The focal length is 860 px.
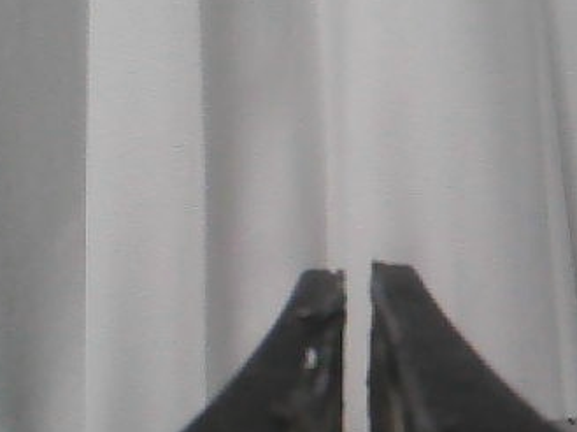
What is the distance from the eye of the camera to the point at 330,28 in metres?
0.645

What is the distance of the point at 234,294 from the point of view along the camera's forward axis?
667 millimetres

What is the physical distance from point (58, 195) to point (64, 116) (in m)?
0.058

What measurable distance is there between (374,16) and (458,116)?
98 mm

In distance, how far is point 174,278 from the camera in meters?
0.652

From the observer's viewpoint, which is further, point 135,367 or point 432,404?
point 135,367

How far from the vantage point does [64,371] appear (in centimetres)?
67.8

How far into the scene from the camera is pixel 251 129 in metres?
0.652

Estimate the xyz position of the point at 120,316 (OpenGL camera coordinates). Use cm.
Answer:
(-12.2, -7.2, -65.6)

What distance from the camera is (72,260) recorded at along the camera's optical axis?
0.667 metres

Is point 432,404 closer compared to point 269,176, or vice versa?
point 432,404

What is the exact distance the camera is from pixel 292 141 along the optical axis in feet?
2.160

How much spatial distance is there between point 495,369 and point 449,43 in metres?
0.252

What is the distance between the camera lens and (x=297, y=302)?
0.327ft

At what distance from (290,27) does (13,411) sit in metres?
0.349

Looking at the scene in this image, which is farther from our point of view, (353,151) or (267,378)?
(353,151)

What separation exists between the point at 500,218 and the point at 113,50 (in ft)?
1.024

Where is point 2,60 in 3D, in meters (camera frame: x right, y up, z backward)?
(-0.202, 0.111, -0.625)

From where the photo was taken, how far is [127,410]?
67.1 cm

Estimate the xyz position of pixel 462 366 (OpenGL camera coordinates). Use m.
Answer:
(0.017, -0.015, -0.085)

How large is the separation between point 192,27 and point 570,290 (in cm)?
35.2
